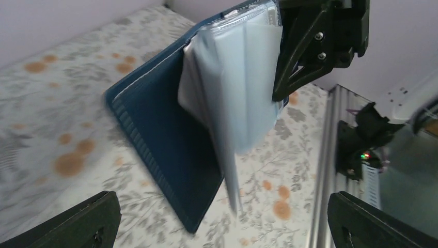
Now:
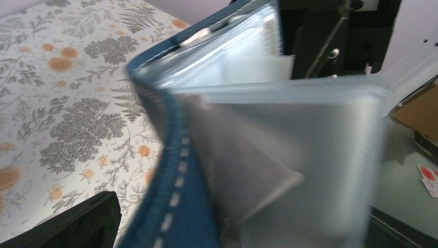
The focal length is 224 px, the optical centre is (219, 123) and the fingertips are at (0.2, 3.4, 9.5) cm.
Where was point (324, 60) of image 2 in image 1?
[311, 38]
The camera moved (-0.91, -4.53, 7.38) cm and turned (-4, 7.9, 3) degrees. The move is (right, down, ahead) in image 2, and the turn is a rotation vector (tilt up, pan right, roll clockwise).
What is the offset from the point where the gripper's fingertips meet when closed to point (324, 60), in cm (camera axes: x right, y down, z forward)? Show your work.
Same point in image 1: (311, 38)
Lens distortion: small
Without the rotation = (311, 38) rotated by (4, -7.9, -3) degrees = (274, 20)
Disparity in x = 274 - 324 = -50 px
Pixels from centre = 274 - 219 = 55 px
Depth = (focal length * move right - pixels from centre * move ahead) / disparity = (224 * (-0.91) - 55 * 7.38) / (-50) = (-203.84 - 405.9) / (-50) = -609.74 / (-50) = 12.2 cm
Right of the camera = (x - centre x) * depth / focal length = (324 - 219) * 12.2 / 224 = 5.7 cm
Down from the camera = (y - centre y) * depth / focal length = (60 - 123) * 12.2 / 224 = -3.4 cm
From the fingertips = (right, down, depth) - fingertips = (5.7, -3.4, 12.2) - (0.2, 3.4, 9.5) = (5.5, -6.8, 2.7) cm
Would closing now pinch that exact spot? no
